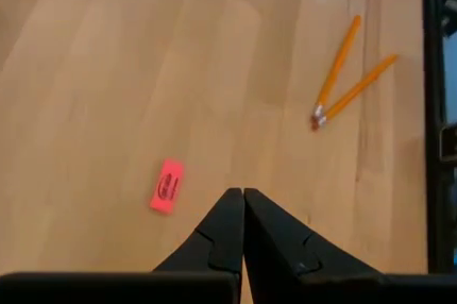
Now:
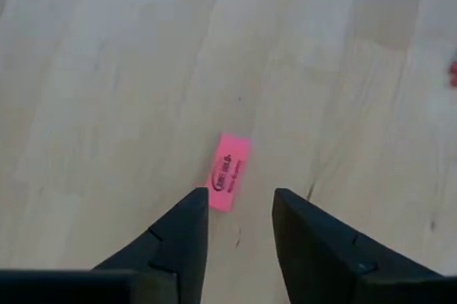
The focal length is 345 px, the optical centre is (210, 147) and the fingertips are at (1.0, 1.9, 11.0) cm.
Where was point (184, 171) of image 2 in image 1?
[136, 187]
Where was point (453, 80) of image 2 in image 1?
[313, 126]
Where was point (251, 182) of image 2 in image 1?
[186, 193]
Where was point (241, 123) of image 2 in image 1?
[178, 153]
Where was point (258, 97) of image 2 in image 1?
[189, 135]
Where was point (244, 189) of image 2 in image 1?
[181, 198]
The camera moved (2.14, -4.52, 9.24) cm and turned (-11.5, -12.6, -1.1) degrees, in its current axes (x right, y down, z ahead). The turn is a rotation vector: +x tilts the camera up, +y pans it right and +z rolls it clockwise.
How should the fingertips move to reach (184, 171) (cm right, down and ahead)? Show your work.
In image 1: (136, 187)
Lens distortion: small
Corrected for the turn = (136, 187) rotated by (11.5, 12.6, 1.1) degrees = (213, 116)
Shift in y = 116 - 171 = -55 px
Pixels from centre = 116 - 147 = -31 px
Depth = (focal length * move down - pixels from centre * move ahead) / shift = (345 * (-4.52) - (-31) * 9.24) / (-55) = (-1559.4 - (-286.44)) / (-55) = -1272.96 / (-55) = 23.1 cm
Right of the camera = (x - centre x) * depth / focal length = (184 - 210) * 23.1 / 345 = -1.7 cm
Down from the camera = (y - centre y) * depth / focal length = (171 - 147) * 23.1 / 345 = 1.6 cm
Offset = (right, down, depth) - fingertips = (-1.7, 1.6, 23.1) - (1.0, 1.9, 11.0) = (-2.7, -0.3, 12.1) cm
Would closing now pinch that exact spot? no
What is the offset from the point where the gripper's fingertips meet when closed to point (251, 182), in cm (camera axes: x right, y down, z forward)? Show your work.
In image 1: (186, 193)
Lens distortion: small
Corrected for the turn = (186, 193) rotated by (11.5, 12.6, 1.1) degrees = (262, 124)
Shift in y = 124 - 182 = -58 px
Pixels from centre = 124 - 147 = -23 px
Depth = (focal length * move down - pixels from centre * move ahead) / shift = (345 * (-4.52) - (-23) * 9.24) / (-58) = (-1559.4 - (-212.52)) / (-58) = -1346.88 / (-58) = 23.2 cm
Right of the camera = (x - centre x) * depth / focal length = (251 - 210) * 23.2 / 345 = 2.8 cm
Down from the camera = (y - centre y) * depth / focal length = (182 - 147) * 23.2 / 345 = 2.4 cm
Offset = (right, down, depth) - fingertips = (2.8, 2.4, 23.2) - (1.0, 1.9, 11.0) = (1.8, 0.5, 12.2) cm
Would closing now pinch that exact spot? no
